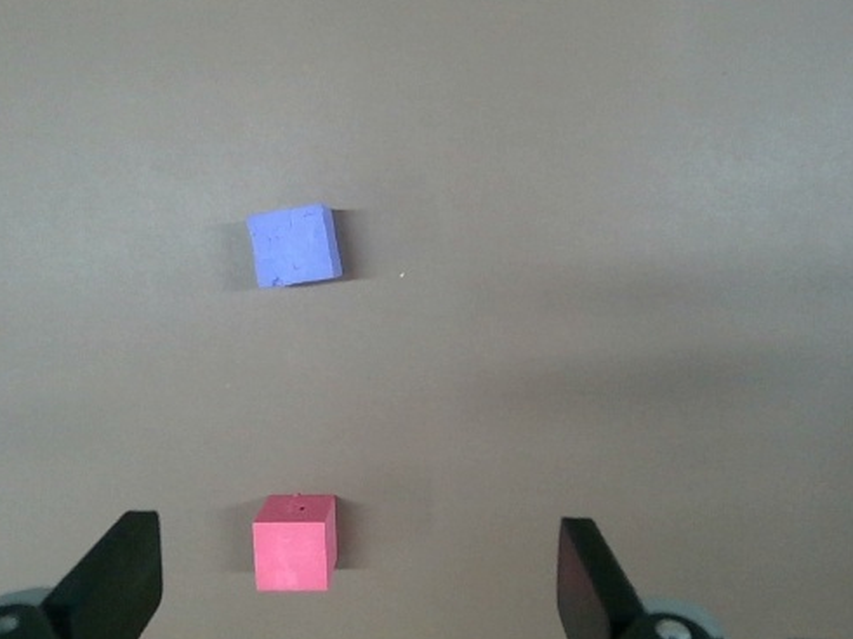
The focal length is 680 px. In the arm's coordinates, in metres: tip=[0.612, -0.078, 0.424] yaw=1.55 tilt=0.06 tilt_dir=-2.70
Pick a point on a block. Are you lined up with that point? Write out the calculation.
Block: at (296, 527)
Going straight down, the gripper lands at: (405, 353)
Gap right in the image ≈ -0.089 m
Gap up in the image ≈ -0.133 m
Image right, in the arm's axes = (cos(yaw), sin(yaw)) = (cos(1.55), sin(1.55)) = (0.021, 1.000)
Image up, in the arm's axes = (-sin(yaw), cos(yaw)) = (-1.000, 0.021)
Move = gap right × image right + gap up × image up = -0.089 × (0.021, 1.000) + (-0.133) × (-1.000, 0.021) = (0.131, -0.092) m
New position = tip + move = (0.612, -0.078) + (0.131, -0.092) = (0.743, -0.170) m
Length of the move = √(0.131² + (-0.092)²) = 0.160 m
Lined up (within 0.02 m)? 0.160 ≥ 0.02, so no
